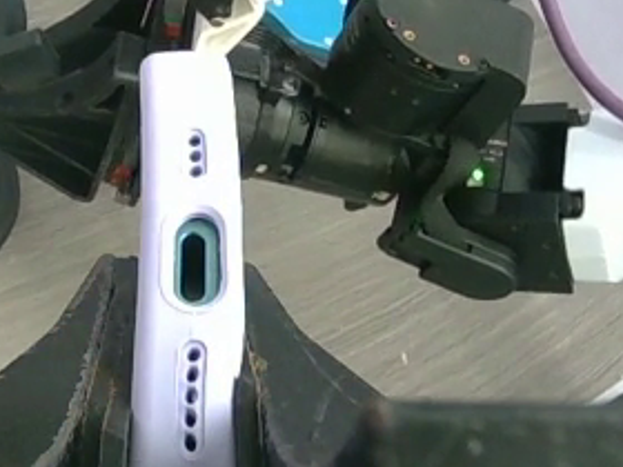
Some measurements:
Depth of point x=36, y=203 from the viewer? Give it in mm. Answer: 510
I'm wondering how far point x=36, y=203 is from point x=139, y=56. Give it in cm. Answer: 22.2
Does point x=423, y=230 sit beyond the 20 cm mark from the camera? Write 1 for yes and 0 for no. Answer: 1
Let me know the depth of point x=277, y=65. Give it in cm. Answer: 36.7
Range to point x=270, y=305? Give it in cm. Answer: 12.0
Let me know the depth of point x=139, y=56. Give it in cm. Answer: 31.7
